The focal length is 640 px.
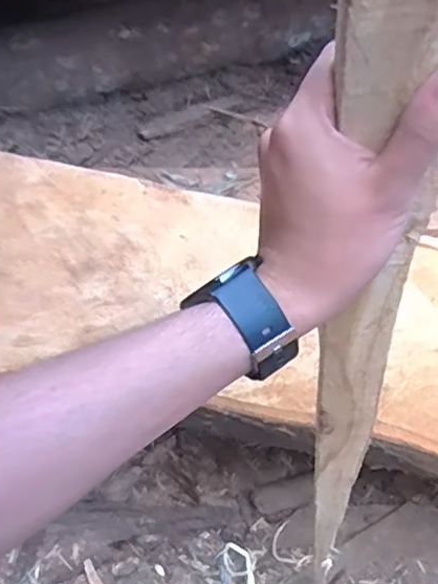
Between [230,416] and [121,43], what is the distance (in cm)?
84.5

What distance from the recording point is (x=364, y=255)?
30.4 cm

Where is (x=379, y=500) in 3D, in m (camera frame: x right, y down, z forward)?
(0.243, 0.317, 0.974)

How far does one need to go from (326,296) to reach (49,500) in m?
0.157

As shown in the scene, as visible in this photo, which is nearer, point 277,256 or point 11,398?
point 11,398

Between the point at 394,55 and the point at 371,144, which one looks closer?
the point at 394,55

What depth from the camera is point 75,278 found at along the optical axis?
739 mm

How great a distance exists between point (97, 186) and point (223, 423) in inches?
12.47

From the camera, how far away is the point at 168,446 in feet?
3.294

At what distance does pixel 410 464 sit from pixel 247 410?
0.214 meters

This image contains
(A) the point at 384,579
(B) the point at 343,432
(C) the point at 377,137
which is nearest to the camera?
(C) the point at 377,137

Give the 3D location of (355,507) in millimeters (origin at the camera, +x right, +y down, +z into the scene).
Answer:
(206, 326, 962)

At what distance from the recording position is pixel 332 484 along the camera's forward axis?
1.847ft

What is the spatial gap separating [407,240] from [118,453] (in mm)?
187

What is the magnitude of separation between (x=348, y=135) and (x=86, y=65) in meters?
1.084

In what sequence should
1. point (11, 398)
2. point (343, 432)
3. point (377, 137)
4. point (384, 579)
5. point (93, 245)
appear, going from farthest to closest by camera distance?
point (384, 579) > point (93, 245) > point (343, 432) > point (377, 137) > point (11, 398)

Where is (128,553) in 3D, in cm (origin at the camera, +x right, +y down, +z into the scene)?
(-12.7, 37.0, 86.8)

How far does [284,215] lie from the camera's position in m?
0.313

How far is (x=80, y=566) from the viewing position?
0.841 m

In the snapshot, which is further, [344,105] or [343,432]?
[343,432]

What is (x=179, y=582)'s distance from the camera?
0.854 meters

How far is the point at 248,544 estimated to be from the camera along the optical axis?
3.024 feet

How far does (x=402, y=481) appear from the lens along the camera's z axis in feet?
3.284
